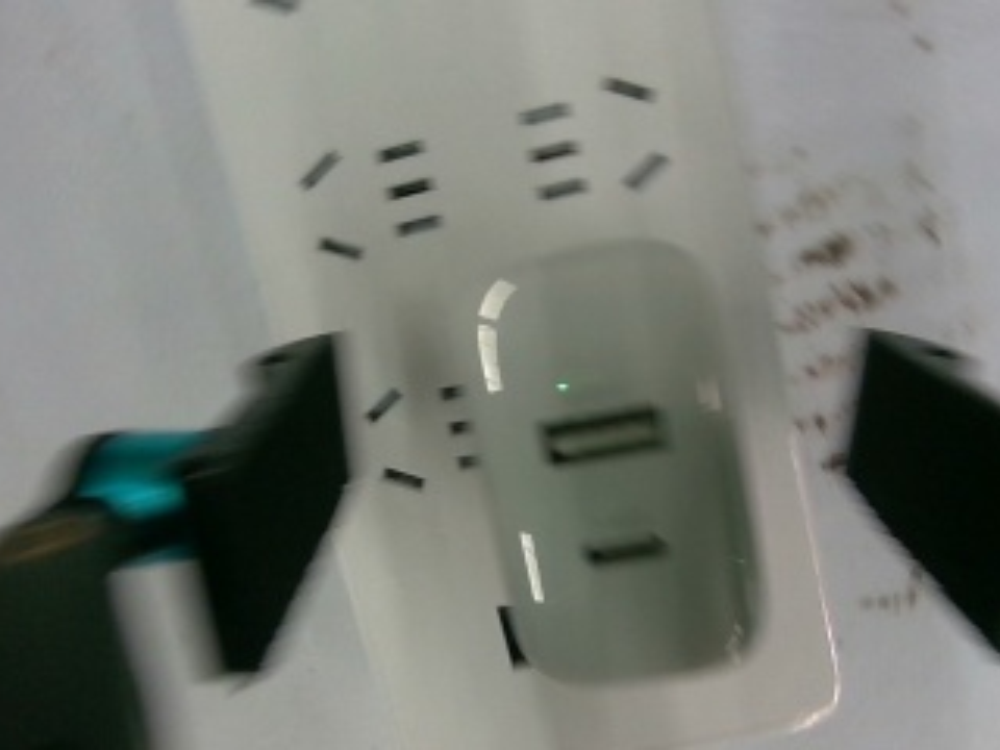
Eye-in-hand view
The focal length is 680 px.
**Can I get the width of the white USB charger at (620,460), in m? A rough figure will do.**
0.04

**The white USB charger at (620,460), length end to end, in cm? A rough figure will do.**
8

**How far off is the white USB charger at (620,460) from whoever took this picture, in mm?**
120

